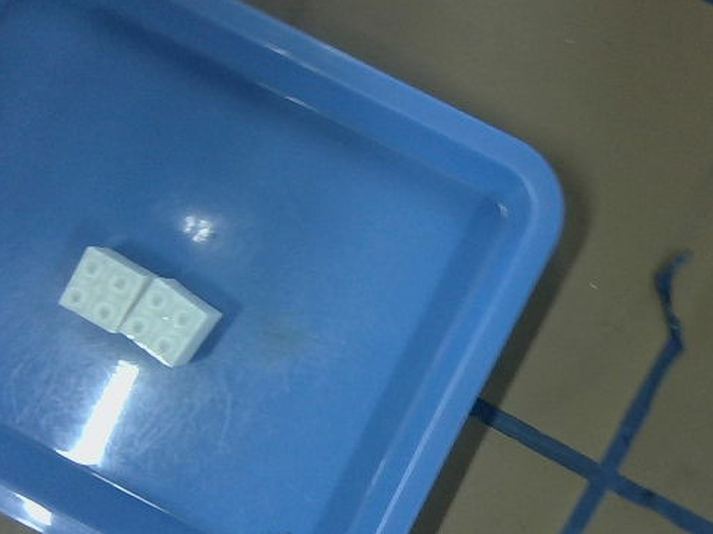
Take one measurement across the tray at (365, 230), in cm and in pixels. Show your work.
True span ≈ 27.3 cm
Edges: (45, 533), (296, 31)
Span in the image = √((296 - 45)² + (533 - 31)²) = 561 px
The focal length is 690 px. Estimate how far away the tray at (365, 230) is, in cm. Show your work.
Distance = focal length · true span / span in the image = 690 · 27.3 / 561 = 33.6 cm
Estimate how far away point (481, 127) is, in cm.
32.4
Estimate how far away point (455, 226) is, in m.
0.354
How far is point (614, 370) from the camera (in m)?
0.352
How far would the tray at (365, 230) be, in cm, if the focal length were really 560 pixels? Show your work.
Distance = focal length · true span / span in the image = 560 · 27.3 / 561 = 27.3 cm
